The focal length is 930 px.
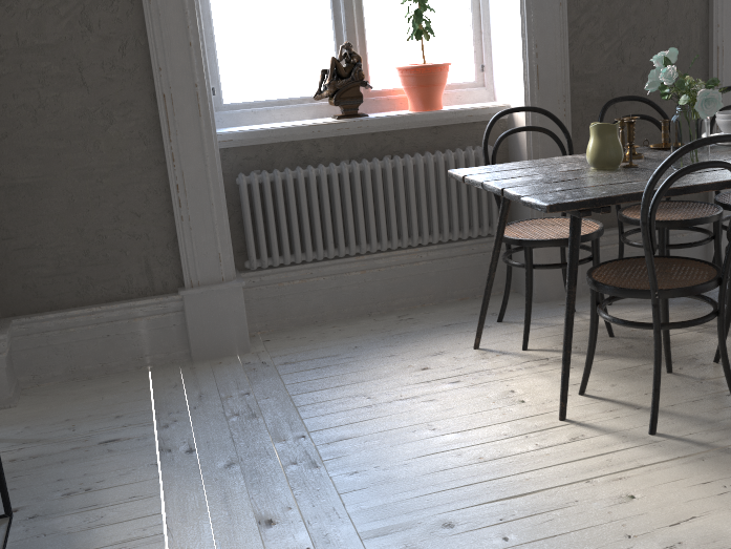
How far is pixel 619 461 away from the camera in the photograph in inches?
105

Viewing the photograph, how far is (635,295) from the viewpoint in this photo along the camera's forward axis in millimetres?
2793

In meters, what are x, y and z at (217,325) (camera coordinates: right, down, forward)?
(-0.61, 0.21, 3.92)

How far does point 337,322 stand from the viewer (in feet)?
14.0

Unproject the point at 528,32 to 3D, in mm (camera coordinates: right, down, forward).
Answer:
(705, -1053, 3995)

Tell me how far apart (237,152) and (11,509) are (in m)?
1.83

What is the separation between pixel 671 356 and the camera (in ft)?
11.3

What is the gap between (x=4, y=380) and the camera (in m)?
3.61

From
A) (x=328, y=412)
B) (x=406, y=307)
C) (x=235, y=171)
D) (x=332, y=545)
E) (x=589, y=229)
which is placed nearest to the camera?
(x=332, y=545)

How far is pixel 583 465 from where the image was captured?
8.77 ft

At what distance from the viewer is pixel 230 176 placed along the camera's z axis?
4067 millimetres

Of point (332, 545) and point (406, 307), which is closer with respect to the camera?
point (332, 545)

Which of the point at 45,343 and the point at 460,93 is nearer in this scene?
the point at 45,343

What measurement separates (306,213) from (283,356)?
64 cm

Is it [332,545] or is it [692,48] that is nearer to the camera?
[332,545]

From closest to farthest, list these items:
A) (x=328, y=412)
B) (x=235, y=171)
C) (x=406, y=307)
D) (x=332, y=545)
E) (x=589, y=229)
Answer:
1. (x=332, y=545)
2. (x=328, y=412)
3. (x=589, y=229)
4. (x=235, y=171)
5. (x=406, y=307)

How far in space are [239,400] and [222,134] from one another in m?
1.17

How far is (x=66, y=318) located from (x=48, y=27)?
1.11 m

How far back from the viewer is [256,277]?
13.6 feet

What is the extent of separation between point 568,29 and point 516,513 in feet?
7.92

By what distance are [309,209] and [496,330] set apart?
99cm

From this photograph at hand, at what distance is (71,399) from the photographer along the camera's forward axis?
365 centimetres

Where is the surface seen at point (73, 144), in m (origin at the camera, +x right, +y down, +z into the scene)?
(-1.11, -0.50, 3.68)
